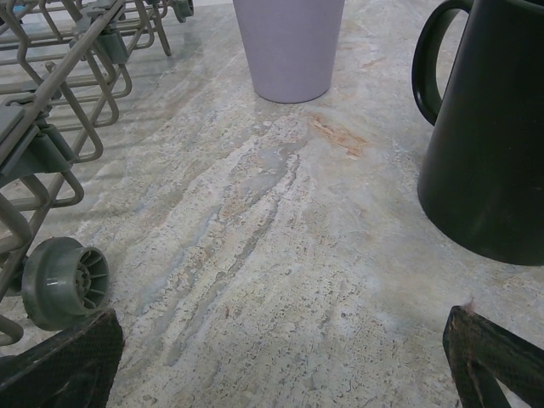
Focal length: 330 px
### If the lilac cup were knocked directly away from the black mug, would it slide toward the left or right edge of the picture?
left

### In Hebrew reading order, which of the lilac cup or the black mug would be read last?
the lilac cup

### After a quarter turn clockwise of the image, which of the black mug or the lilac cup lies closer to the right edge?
the lilac cup

